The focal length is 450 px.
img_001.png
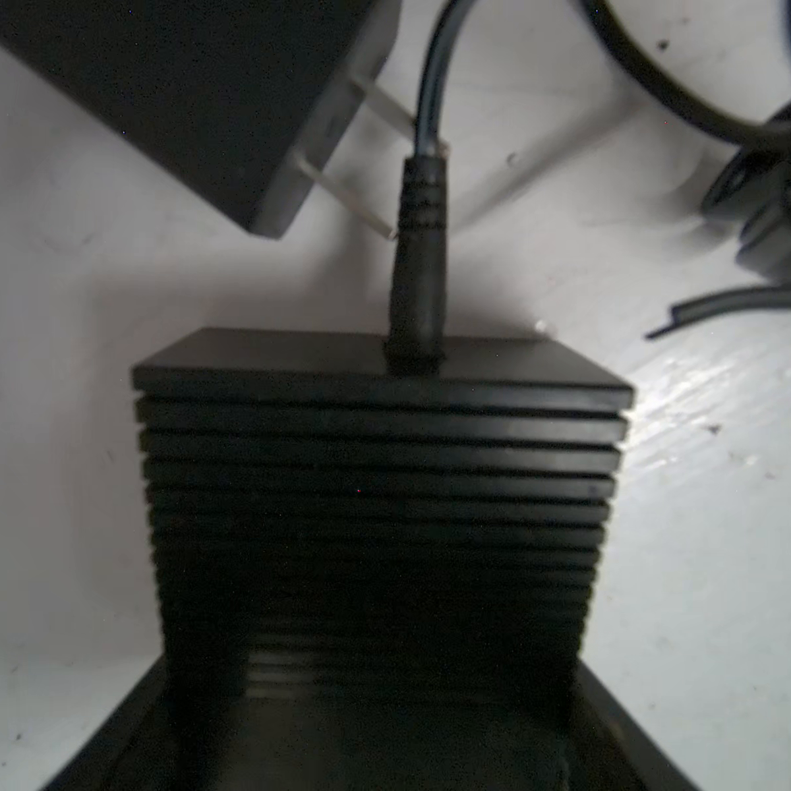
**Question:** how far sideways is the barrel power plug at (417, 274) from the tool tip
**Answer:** Right 0.8 cm.

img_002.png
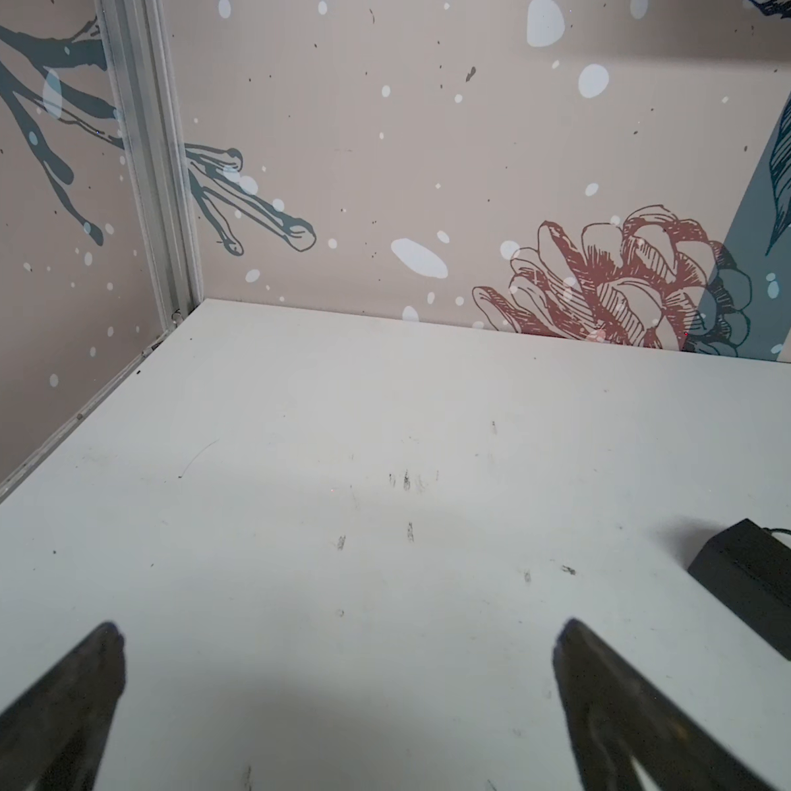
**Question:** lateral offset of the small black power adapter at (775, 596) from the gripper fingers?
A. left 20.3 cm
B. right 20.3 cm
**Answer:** B

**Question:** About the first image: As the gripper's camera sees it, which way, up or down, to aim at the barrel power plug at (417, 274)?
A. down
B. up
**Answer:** B

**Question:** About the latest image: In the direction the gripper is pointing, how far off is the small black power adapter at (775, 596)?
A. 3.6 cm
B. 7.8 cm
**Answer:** B

